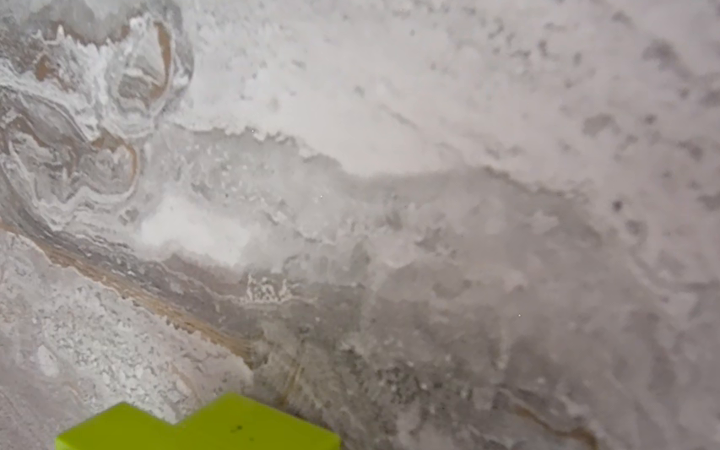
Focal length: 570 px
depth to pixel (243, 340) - 5.1 inches
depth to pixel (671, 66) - 3.6 inches
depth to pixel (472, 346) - 4.2 inches
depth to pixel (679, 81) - 3.6 inches
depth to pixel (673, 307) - 3.7 inches
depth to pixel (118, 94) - 5.4 inches
